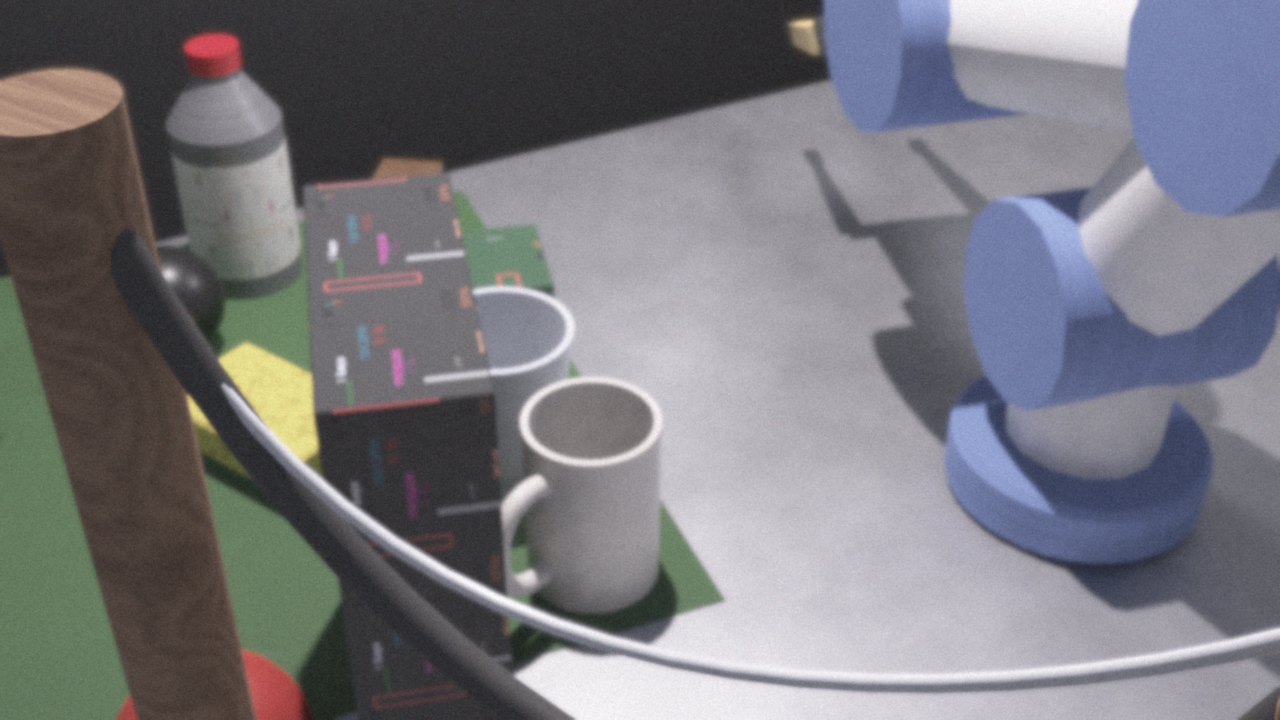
Between the bottle at 234,174 and the mug at 588,501, the more distant from the lens is the bottle.
The depth of the box at 406,421 is fifty centimetres.
The mug at 588,501 and the box at 406,421 sit about nineteen centimetres from each other.
The distance separating the spot at 512,577 and the spot at 547,498 is roughly four centimetres.
The bottle at 234,174 and the spot at 1237,490 are sixty centimetres apart.
The depth of the spot at 1065,479 is seventy-five centimetres.
The depth of the spot at 432,564 is twenty-nine centimetres.
